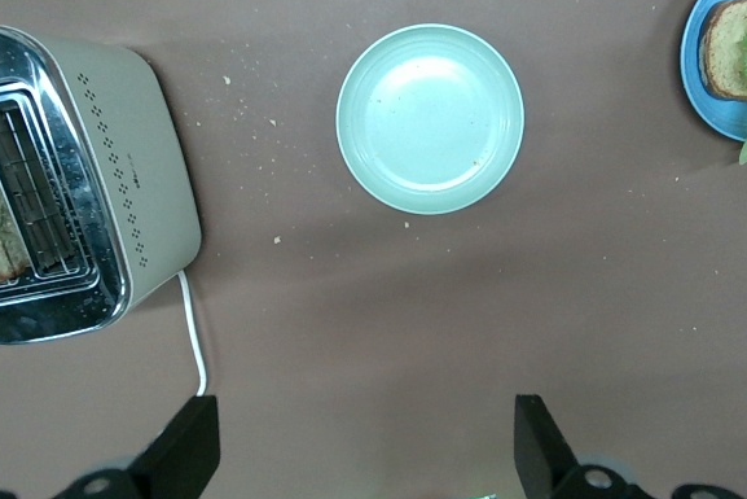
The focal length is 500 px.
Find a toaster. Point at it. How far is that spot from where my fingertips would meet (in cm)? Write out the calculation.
Where the fingertips would meet: at (368, 405), depth: about 16.4 cm
Toaster: at (89, 213), depth: about 39.1 cm
Forward = object depth - fingertip depth = 39.1 - 16.4 = 22.7 cm
Right of the fingertips: about -23.4 cm
Down from the fingertips: about -6.4 cm
Straight-line distance = sqrt(forward^2 + right^2 + down^2) = sqrt(22.7^2 + (-23.4)^2 + (-6.4)^2) = 33.2 cm
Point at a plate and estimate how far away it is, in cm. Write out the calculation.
Position in the image: (429, 113)
Opposite edges: (430, 25), (430, 213)
Span in the image = 213 - 25 = 188 px
Actual span: about 19.8 cm
Distance = focal length * actual span / span in the image = 500 * 19.8 / 188 = 52.7 cm
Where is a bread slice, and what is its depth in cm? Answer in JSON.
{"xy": [728, 21], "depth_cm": 51.2}
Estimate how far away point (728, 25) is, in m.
0.51
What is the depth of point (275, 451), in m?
0.65
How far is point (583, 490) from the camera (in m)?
0.10
